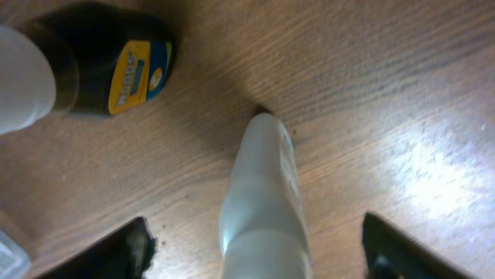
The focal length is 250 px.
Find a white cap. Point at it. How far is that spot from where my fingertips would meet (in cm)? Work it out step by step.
Where the fingertips would meet: at (244, 230), depth ≈ 9.5 cm
White cap: at (28, 91), depth ≈ 6.8 cm
Ahead = object depth - fingertip depth = 6.8 - 9.5 = -2.7 cm
Right of the fingertips ≈ -5.9 cm
Down from the fingertips ≈ -4.8 cm
Total distance = √(ahead² + right² + down²) = √((-2.7)² + (-5.9)² + (-4.8)²) = 8.1 cm
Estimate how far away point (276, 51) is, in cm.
15.3
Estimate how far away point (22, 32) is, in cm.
7.4
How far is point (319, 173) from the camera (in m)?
0.179
